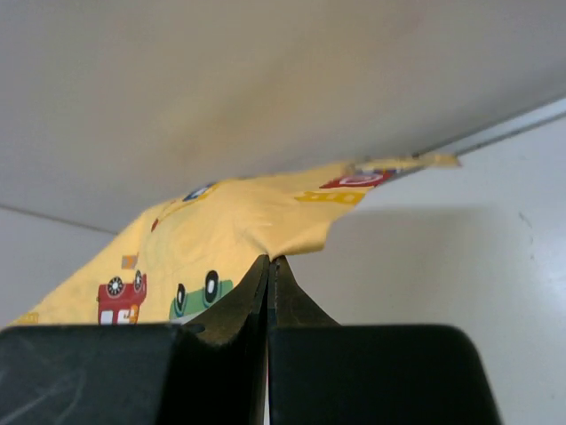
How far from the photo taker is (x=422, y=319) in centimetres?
47.6

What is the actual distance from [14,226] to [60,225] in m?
0.089

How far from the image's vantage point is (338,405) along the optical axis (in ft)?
0.095

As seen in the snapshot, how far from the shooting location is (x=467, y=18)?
0.374 m

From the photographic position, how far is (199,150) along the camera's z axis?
60.4 centimetres

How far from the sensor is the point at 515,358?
1.288 ft

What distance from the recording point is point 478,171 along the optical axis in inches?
18.97

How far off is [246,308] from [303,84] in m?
0.426

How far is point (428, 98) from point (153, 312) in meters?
0.442

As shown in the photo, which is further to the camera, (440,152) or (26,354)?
(440,152)

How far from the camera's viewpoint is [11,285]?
72.7 centimetres

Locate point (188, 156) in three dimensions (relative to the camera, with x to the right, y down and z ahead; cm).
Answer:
(-16.5, -9.9, 61.8)

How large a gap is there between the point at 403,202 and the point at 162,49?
39.9cm

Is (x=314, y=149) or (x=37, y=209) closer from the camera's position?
(x=314, y=149)

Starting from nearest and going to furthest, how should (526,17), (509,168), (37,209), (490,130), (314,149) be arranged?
1. (526,17)
2. (509,168)
3. (490,130)
4. (314,149)
5. (37,209)

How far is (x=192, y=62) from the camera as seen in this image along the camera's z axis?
0.431 meters

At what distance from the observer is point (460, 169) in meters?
0.499

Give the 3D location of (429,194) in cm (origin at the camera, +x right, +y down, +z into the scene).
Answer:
(21.9, -2.7, 52.2)

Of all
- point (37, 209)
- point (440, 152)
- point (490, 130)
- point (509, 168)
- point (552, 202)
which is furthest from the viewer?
point (37, 209)

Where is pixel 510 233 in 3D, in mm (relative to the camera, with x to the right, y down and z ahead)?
(284, 26, 433)

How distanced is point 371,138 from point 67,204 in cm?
65.7

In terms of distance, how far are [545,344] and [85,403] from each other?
48.2cm

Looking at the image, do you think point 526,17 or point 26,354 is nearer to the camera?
point 26,354
